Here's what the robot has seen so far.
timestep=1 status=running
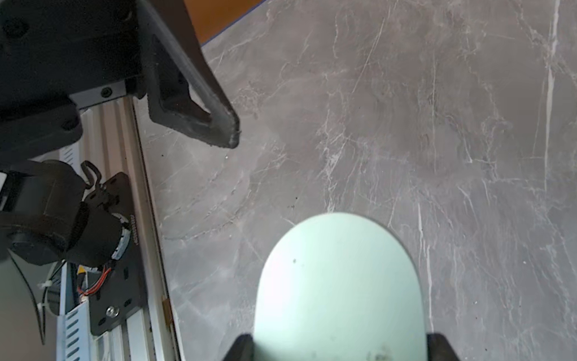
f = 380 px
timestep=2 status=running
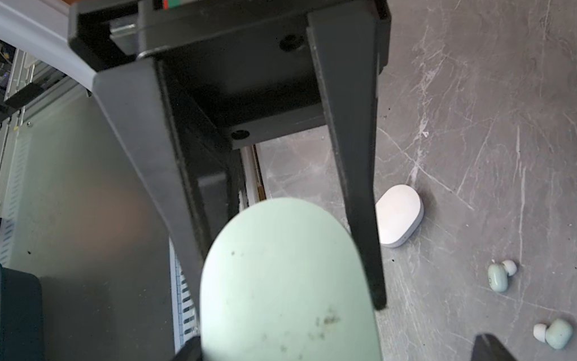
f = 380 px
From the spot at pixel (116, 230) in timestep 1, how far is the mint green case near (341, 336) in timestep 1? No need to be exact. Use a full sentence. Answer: The direct distance between the spot at pixel (116, 230) in timestep 1 and the mint green case near (341, 336) in timestep 1 works out to 19 inches.
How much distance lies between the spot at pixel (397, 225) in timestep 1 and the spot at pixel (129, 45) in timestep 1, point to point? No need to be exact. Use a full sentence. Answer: A straight line from the spot at pixel (397, 225) in timestep 1 to the spot at pixel (129, 45) in timestep 1 would be 11 inches long.
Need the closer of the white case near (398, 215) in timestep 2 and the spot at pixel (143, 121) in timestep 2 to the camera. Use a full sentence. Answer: From the camera's viewpoint, the closer of the white case near (398, 215) in timestep 2 and the spot at pixel (143, 121) in timestep 2 is the spot at pixel (143, 121) in timestep 2.
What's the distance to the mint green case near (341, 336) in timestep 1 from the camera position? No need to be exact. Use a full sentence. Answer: The camera sees the mint green case near (341, 336) in timestep 1 at a depth of 3 inches.
